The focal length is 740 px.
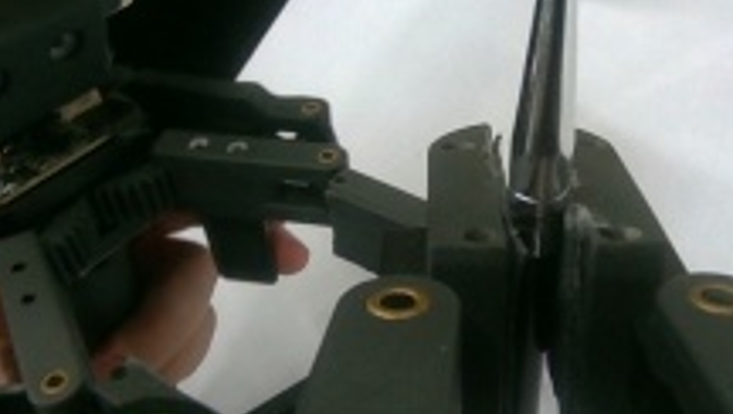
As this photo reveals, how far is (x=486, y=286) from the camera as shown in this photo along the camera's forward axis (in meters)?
0.083

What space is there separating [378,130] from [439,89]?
0.038 metres

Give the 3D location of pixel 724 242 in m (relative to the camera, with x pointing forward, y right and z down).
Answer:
(0.194, 0.099, 0.010)

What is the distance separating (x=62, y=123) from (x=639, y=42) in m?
0.183

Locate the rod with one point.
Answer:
[544,59]

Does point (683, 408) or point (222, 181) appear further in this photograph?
point (222, 181)

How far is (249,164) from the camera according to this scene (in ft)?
0.602

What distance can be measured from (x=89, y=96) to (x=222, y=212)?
4.7cm

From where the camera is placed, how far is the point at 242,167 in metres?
0.184

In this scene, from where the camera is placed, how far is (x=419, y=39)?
35.5cm

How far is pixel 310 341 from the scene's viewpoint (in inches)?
12.51

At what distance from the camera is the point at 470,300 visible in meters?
0.083

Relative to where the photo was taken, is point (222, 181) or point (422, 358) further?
point (222, 181)

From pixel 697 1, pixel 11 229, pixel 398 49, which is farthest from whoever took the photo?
pixel 398 49

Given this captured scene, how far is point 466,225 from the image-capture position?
0.087 m

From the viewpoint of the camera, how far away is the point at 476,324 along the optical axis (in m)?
0.084

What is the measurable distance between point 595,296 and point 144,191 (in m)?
0.139

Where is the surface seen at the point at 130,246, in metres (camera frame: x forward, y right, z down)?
(0.227, -0.068, 0.012)
